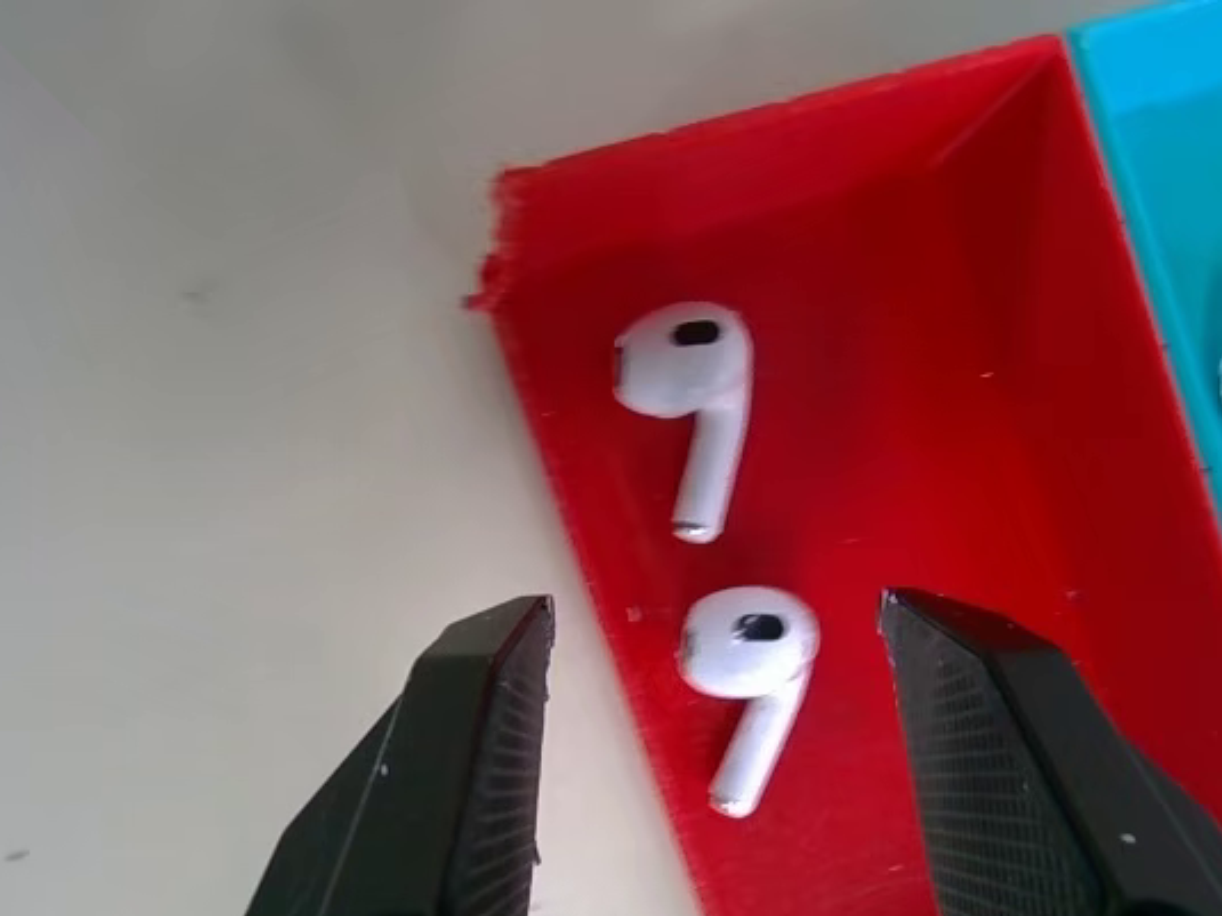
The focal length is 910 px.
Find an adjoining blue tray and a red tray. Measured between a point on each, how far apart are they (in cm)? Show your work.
Adjoining blue tray: at (1214, 108), depth: about 15.6 cm
Red tray: at (969, 428), depth: about 15.2 cm
Difference in the image plane: about 7.2 cm
Depth difference = 15.6 - 15.2 = 0.4 cm
Total distance = sqrt(difference in the image plane^2 + depth difference^2) = sqrt(7.2^2 + 0.4^2) = 7.2 cm
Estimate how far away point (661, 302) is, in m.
0.140
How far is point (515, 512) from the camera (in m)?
0.136
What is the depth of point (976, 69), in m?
0.112
